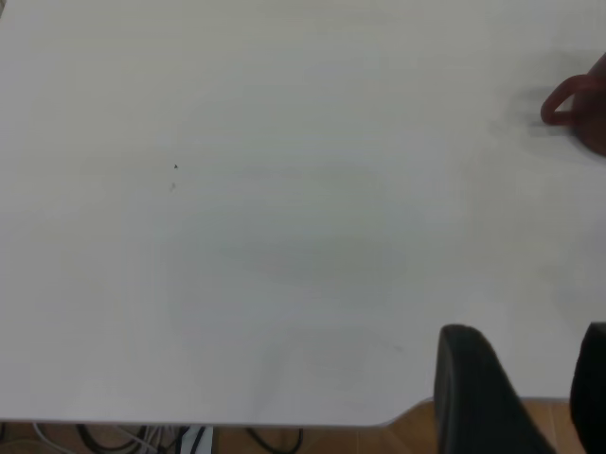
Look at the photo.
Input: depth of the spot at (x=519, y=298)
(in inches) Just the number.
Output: 19.4
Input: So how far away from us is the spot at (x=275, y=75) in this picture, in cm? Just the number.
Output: 61.5
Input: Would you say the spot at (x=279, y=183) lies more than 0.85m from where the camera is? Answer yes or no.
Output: No
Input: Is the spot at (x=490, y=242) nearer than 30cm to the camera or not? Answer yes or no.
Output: No
